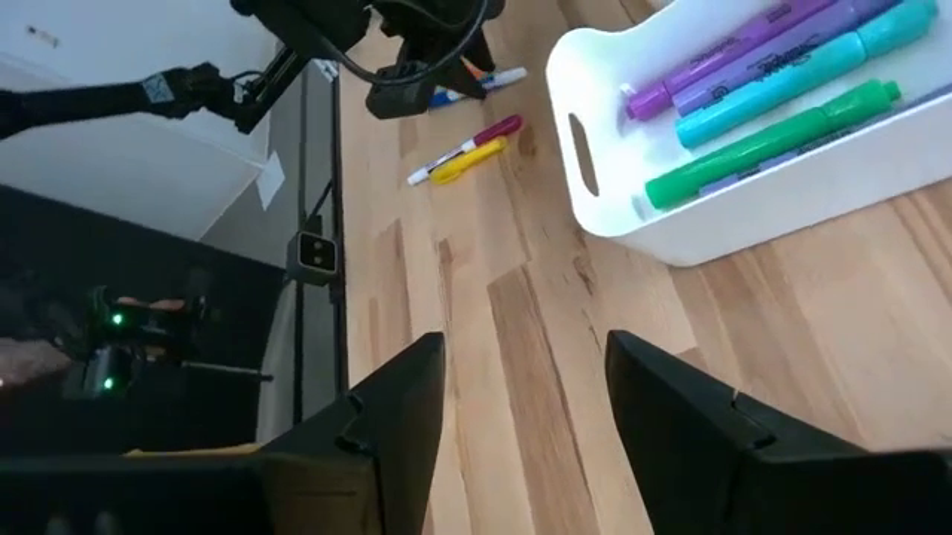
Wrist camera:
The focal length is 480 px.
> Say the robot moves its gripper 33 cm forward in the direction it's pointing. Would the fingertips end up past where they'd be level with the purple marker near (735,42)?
yes
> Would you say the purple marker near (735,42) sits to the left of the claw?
no
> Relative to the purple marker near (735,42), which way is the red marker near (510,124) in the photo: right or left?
left
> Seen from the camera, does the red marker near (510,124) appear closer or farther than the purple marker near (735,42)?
farther
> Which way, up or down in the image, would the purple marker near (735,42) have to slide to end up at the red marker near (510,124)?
down
